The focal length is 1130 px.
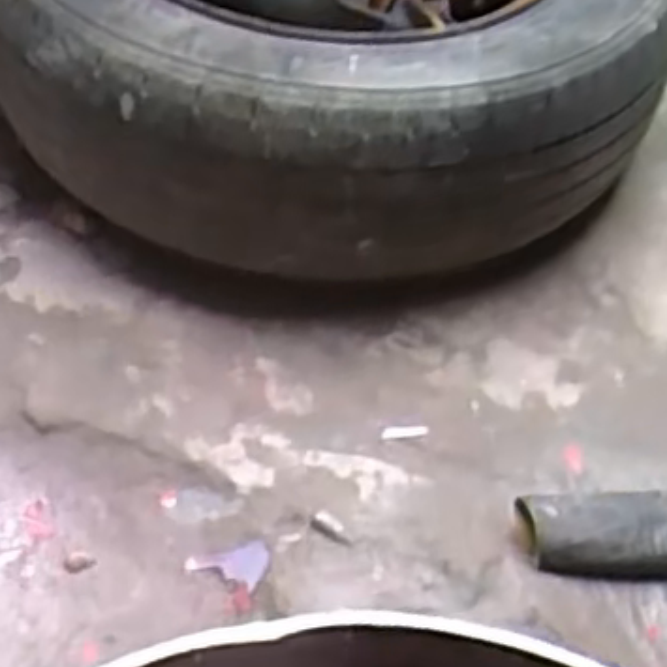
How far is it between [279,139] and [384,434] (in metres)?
0.216

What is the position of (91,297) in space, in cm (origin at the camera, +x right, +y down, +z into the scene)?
(-18.5, -2.7, 85.0)

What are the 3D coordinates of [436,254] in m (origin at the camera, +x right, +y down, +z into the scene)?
(0.080, -0.062, 0.881)

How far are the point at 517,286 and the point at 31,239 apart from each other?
0.390 meters

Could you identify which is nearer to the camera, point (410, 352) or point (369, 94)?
point (369, 94)

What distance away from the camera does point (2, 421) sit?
2.589 ft

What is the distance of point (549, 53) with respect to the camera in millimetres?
784

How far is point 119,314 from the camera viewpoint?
84.6 centimetres

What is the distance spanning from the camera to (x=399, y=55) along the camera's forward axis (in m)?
0.779

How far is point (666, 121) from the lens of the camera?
1.102 meters

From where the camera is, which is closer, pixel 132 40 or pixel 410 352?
pixel 132 40

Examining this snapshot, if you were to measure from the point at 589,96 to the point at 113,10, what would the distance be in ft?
1.131

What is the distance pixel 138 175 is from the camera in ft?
2.728

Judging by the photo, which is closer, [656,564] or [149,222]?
[656,564]

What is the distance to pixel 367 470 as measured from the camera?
75.4 centimetres

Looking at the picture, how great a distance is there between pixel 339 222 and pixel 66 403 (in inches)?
9.18

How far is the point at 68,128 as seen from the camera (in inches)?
32.40

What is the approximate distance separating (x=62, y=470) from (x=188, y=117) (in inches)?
10.20

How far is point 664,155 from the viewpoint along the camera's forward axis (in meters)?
1.064

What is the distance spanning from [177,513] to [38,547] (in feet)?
0.304

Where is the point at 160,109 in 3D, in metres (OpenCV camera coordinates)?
(-0.121, -0.157, 0.777)
